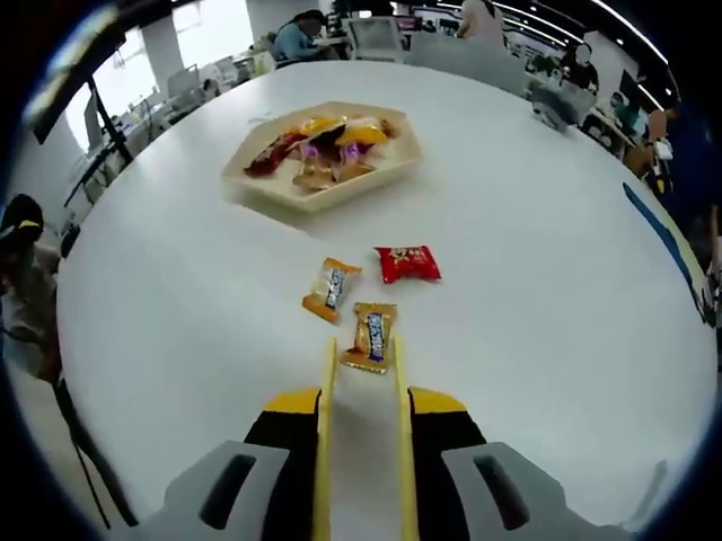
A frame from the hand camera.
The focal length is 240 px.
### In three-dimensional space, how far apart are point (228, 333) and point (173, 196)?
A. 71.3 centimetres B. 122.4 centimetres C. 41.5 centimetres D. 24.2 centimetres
D

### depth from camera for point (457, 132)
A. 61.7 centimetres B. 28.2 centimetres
B

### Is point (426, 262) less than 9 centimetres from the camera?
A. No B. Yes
A

